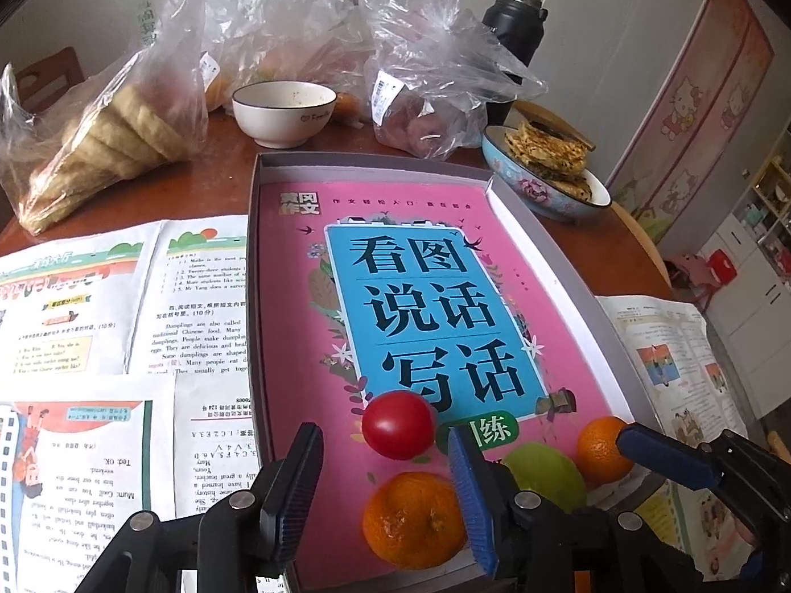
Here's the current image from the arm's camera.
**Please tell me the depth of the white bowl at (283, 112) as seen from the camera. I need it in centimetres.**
The depth is 27.1 cm.

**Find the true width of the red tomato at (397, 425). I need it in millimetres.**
About 33 mm across.

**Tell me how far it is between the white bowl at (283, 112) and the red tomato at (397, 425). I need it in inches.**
Looks like 11.9 in.

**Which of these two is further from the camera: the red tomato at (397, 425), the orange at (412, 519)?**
The more distant is the red tomato.

